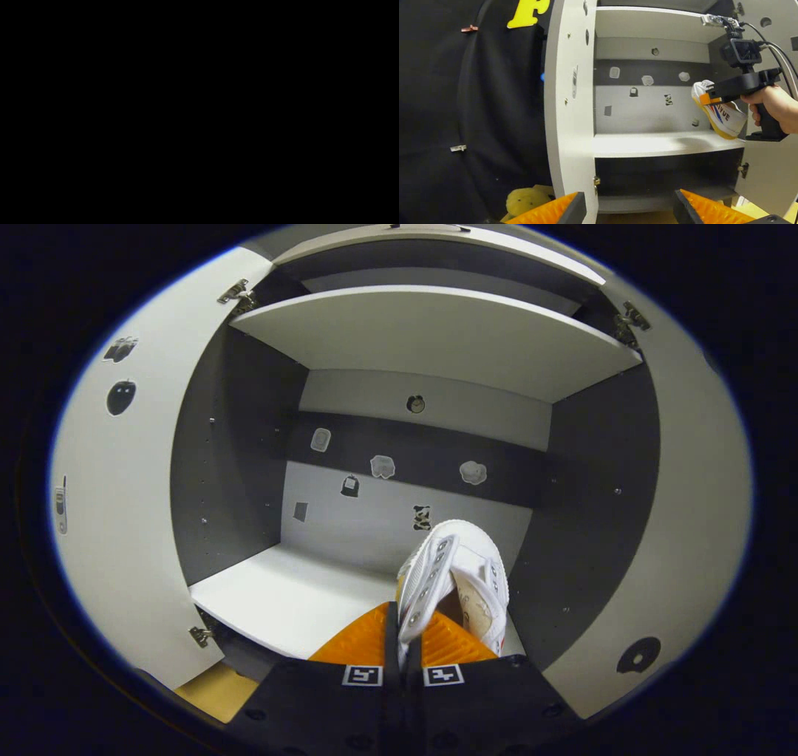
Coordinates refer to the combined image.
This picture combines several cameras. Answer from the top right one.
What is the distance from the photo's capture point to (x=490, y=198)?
2.745 ft

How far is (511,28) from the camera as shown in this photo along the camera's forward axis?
80.8 centimetres

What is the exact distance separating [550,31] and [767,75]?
32.9 centimetres

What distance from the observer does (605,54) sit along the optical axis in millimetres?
710

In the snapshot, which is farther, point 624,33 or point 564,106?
point 624,33

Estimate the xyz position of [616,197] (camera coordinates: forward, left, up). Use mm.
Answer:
(496, -47, -298)

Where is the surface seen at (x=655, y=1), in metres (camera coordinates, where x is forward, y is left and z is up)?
(0.588, -0.214, 0.525)

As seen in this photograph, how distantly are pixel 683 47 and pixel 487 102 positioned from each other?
0.989 meters

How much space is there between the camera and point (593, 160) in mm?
437

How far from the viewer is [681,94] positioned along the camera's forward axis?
0.670 metres

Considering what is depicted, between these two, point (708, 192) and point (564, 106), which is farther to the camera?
point (708, 192)

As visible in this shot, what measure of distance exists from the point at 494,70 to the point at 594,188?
80.6 centimetres

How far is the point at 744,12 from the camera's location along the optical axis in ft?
1.089

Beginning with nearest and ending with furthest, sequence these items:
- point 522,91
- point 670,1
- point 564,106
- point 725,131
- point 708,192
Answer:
point 564,106
point 725,131
point 708,192
point 670,1
point 522,91

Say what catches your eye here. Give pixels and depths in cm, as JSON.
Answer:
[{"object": "open cabinet", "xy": [656, 73], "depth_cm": 68.1}]

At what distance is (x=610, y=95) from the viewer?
0.718 meters

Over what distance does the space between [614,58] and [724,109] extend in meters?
0.496

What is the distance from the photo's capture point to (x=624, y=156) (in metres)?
0.437
